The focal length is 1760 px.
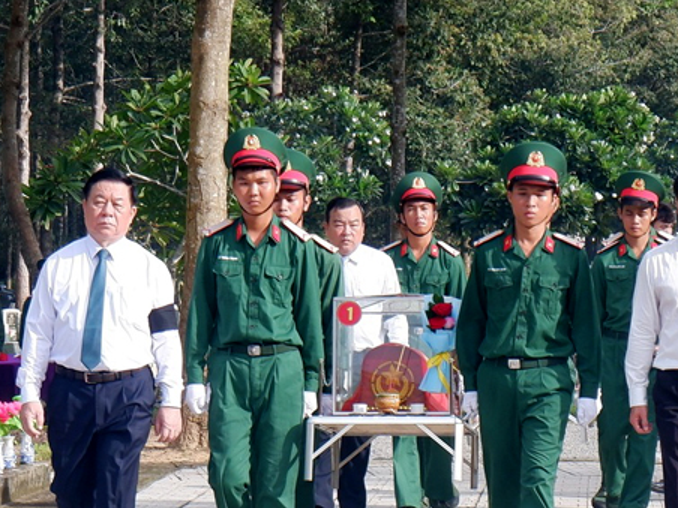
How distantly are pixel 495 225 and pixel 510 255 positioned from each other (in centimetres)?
3044

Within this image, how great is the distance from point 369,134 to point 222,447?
28207mm

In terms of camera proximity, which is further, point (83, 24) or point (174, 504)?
point (83, 24)

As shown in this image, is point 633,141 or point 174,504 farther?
point 633,141

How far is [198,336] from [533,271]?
1.61 m

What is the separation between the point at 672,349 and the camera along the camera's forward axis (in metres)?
7.92

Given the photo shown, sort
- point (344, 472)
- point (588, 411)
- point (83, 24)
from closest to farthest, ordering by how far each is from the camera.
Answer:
point (588, 411) → point (344, 472) → point (83, 24)

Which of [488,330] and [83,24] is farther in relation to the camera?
[83,24]

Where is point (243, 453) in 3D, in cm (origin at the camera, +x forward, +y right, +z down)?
(813, -44, 92)

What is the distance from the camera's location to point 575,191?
1480 inches

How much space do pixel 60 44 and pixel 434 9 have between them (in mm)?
15637

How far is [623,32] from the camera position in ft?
181

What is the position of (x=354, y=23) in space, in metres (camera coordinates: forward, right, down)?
(44.86, 0.40, -5.89)

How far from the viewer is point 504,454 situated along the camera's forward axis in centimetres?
815

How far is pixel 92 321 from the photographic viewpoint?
25.9 ft

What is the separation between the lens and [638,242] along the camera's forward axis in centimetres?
1121

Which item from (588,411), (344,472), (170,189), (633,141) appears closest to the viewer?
(588,411)

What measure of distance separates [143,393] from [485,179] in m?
29.9

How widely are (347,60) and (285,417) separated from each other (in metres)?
40.0

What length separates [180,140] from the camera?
29155mm

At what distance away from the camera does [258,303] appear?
323 inches

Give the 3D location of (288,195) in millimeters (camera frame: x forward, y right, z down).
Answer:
(10310, -295, -343)

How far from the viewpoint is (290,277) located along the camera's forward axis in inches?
329
